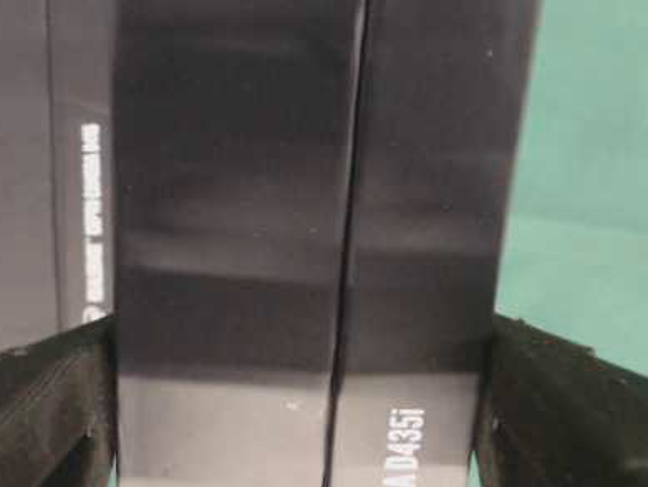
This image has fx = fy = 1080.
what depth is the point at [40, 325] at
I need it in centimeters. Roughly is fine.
36 cm.
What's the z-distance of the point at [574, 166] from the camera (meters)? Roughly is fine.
About 0.44 m from the camera.
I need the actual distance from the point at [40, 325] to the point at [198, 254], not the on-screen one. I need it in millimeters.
Close to 247 mm.
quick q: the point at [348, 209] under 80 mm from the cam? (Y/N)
N
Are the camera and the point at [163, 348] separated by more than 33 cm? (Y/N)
N
